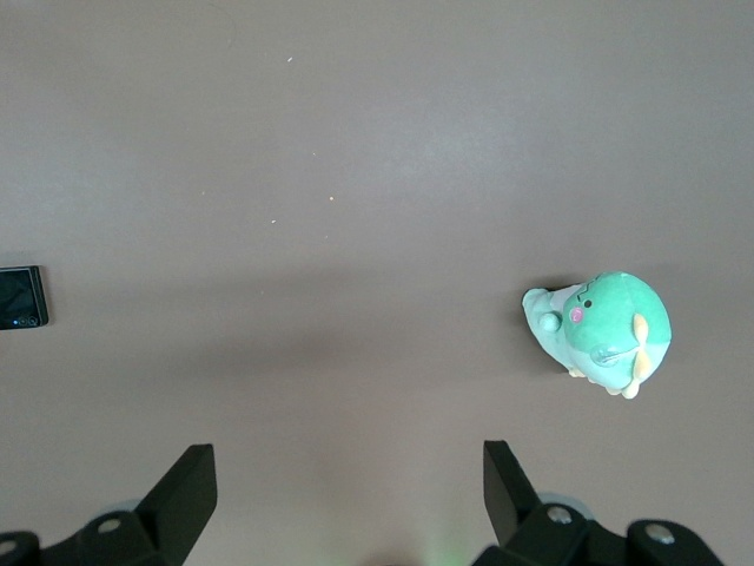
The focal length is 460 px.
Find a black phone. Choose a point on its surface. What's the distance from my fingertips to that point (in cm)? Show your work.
Where the fingertips would meet: pixel (349, 451), depth ≈ 16.4 cm
Black phone: pixel (21, 295), depth ≈ 60.6 cm
Forward = object depth - fingertip depth = 60.6 - 16.4 = 44.2 cm
Right of the fingertips ≈ -47.0 cm
Down from the fingertips ≈ -4.6 cm
Total distance = √(forward² + right² + down²) = √(44.2² + (-47.0)² + (-4.6)²) = 64.7 cm
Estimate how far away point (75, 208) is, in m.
0.599
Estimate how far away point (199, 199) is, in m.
0.598
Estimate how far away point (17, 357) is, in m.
0.638
